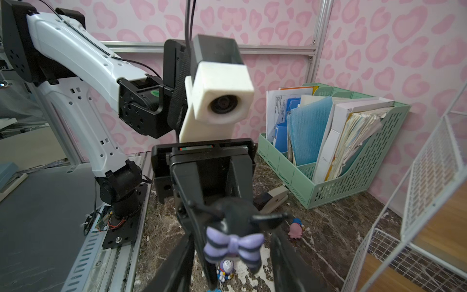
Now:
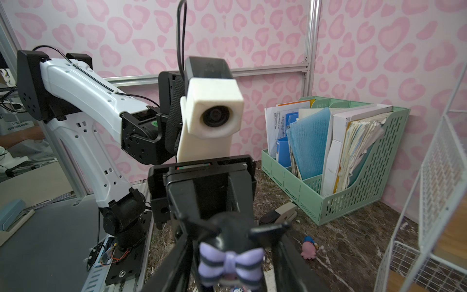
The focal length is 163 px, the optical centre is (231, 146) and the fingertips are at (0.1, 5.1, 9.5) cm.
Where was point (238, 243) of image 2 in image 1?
[240, 227]
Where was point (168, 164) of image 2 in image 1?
[171, 144]
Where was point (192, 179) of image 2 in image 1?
[195, 162]
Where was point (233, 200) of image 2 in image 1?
[234, 183]
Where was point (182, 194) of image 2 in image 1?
[186, 176]
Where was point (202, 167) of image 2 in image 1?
[204, 149]
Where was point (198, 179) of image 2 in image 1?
[201, 161]
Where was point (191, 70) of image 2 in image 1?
[200, 51]
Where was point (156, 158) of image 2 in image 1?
[155, 130]
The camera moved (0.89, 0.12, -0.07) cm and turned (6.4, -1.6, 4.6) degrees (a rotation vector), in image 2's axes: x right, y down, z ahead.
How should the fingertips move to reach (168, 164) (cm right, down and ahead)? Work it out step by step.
Same point in image 1: (171, 144)
Lens distortion: small
Corrected for the turn = (171, 144) rotated by (-6.4, 1.6, -4.6) degrees = (177, 167)
Shift in x = 177 - 168 = 9 px, too small to triangulate
Estimated depth: about 14.9 cm
Right of the camera: about -5.8 cm
Down from the camera: about 1.5 cm
Offset = (right, down, depth) - fingertips = (-5.8, 1.5, 14.9) - (0.1, 5.1, 9.5) = (-5.9, -3.6, 5.4) cm
Between the fingers? no
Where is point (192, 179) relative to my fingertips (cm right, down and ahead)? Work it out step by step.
Same point in image 1: (195, 162)
Lens distortion: small
Corrected for the turn = (195, 162) rotated by (-6.4, 1.6, -4.6) degrees = (201, 183)
Shift in x = 201 - 192 = 9 px, too small to triangulate
Estimated depth: about 13.3 cm
Right of the camera: about -3.2 cm
Down from the camera: about 2.5 cm
Offset = (right, down, depth) - fingertips = (-3.2, 2.5, 13.3) - (0.1, 5.1, 9.5) = (-3.3, -2.6, 3.8) cm
Between the fingers? no
